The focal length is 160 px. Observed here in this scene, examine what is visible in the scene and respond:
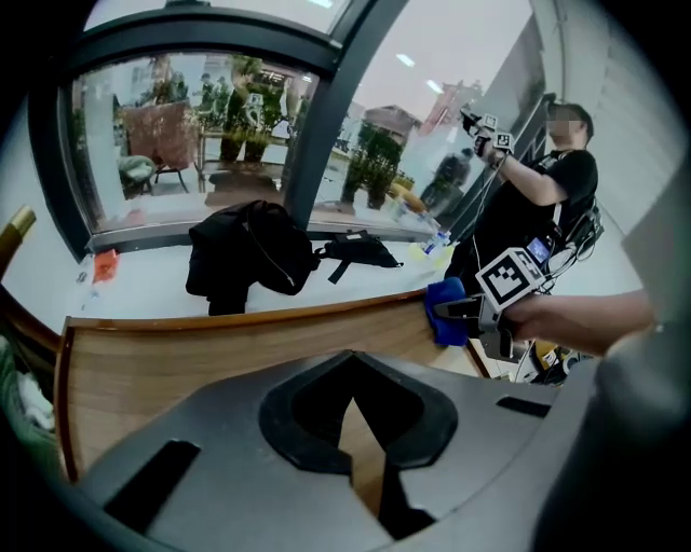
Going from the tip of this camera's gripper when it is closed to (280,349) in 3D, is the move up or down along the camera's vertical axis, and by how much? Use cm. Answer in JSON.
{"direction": "down", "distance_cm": 3.0}

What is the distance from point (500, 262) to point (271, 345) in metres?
0.31

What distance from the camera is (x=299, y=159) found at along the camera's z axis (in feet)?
1.44

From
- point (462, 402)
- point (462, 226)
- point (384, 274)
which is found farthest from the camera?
point (462, 226)

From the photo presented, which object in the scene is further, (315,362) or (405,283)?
(405,283)

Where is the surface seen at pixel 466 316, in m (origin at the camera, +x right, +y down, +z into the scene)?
(0.198, 0.072, 0.233)

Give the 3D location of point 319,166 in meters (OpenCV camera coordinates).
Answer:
(-0.092, -0.335, 0.452)

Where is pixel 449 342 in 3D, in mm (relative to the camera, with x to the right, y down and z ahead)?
(186, 127, 258)

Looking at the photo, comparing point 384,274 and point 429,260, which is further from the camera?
point 429,260

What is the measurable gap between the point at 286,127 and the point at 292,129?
0.067 feet

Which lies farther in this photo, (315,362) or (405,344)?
(405,344)

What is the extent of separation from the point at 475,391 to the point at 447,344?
0.26 meters

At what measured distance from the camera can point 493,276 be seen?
0.603ft

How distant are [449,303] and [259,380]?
299 millimetres

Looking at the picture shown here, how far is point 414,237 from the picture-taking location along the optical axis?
1.19 m

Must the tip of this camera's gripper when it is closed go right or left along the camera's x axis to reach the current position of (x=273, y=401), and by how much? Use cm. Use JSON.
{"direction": "left", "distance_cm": 3.6}

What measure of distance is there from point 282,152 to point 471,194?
1.69 m

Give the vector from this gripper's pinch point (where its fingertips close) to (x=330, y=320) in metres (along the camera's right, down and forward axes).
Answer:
(-0.031, 0.009, 0.098)

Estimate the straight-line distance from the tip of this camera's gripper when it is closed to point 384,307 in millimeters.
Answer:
160

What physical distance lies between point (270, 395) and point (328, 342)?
14.1cm

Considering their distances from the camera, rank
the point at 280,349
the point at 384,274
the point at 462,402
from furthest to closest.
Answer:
1. the point at 384,274
2. the point at 280,349
3. the point at 462,402

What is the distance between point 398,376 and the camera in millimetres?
70

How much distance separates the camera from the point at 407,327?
256mm

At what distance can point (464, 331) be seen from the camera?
24.9 cm

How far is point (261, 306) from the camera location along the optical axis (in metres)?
0.45

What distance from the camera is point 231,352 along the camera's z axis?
0.447ft

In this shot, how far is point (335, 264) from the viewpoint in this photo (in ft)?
2.28
